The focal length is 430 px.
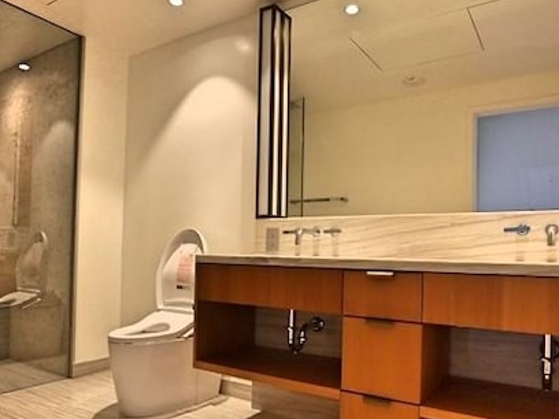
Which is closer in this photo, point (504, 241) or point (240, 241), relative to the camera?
point (504, 241)

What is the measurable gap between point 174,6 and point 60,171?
1288mm

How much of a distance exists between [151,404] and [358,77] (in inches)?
77.5

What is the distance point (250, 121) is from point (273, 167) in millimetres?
334

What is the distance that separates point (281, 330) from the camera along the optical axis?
2.19 m

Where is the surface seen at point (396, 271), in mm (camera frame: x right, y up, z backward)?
(383, -207, -1403)

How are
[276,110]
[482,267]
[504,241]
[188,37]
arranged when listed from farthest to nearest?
[188,37] > [276,110] > [504,241] > [482,267]

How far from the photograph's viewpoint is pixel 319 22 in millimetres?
2405

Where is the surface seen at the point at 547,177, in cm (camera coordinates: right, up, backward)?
(107, 12, -175)

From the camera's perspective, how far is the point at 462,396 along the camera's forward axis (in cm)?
145

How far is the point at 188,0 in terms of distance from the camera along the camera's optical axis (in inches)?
98.8

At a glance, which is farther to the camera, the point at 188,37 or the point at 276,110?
the point at 188,37

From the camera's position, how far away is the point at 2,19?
2622 mm

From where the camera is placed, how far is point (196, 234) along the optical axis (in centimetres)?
258

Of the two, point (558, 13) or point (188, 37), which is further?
point (188, 37)

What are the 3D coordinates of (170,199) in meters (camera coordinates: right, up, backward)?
(-0.72, 0.06, -2.84)

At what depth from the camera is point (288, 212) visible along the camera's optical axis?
2.37 meters

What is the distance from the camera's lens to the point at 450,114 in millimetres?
2026

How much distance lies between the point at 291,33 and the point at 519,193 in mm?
1471

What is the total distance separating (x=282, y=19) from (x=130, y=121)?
1.35m

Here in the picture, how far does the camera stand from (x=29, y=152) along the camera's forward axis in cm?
279

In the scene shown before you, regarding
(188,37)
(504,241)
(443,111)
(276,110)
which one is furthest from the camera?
(188,37)

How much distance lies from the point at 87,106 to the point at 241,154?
4.00ft
